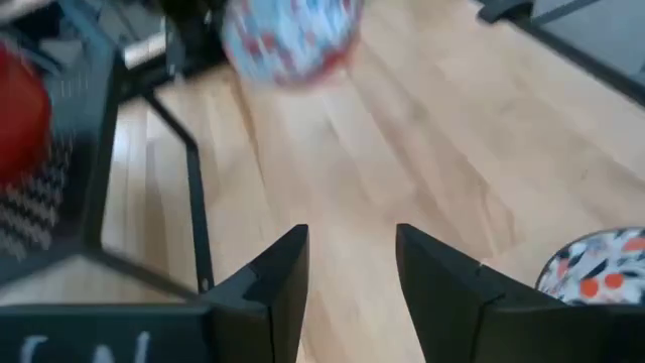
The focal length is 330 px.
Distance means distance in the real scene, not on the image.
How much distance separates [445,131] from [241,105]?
0.259 meters

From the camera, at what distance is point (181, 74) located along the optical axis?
0.498 meters

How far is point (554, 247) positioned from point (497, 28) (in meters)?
0.276

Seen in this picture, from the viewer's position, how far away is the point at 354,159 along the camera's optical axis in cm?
32.9

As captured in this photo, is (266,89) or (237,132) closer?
(237,132)

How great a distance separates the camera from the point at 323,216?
0.301 m

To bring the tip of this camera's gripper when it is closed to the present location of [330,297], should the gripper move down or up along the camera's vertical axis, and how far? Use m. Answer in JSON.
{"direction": "down", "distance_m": 0.070}

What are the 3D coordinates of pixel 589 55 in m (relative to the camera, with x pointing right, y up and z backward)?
(0.263, 0.128, -0.322)

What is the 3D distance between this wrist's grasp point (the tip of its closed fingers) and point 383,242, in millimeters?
168

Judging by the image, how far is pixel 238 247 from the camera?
306mm

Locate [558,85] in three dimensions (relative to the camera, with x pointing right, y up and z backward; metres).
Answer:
(0.227, 0.096, -0.313)

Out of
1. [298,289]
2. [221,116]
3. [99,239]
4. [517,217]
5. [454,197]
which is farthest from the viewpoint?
[221,116]

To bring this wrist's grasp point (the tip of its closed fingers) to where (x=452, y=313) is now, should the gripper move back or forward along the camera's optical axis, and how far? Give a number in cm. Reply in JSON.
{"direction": "back", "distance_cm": 4.0}

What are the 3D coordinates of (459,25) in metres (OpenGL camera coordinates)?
(0.167, 0.198, -0.404)

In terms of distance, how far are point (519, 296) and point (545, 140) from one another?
27.9 cm

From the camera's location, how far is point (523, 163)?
0.277 metres

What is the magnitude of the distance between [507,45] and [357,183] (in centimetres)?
23.7

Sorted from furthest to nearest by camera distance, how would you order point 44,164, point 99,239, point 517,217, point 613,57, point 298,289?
point 613,57, point 517,217, point 44,164, point 99,239, point 298,289

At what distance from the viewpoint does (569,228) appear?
0.782ft

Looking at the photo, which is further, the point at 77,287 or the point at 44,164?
the point at 77,287

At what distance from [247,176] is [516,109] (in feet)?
0.914

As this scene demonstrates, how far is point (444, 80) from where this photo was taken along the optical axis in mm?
358

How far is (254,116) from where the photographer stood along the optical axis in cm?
41.0

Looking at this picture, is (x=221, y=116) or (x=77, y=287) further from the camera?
(x=221, y=116)

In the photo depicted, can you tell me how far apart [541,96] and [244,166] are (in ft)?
1.018

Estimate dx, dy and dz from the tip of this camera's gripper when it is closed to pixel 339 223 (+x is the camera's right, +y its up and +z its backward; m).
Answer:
(0.002, -0.016, -0.183)

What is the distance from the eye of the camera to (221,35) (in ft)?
1.620
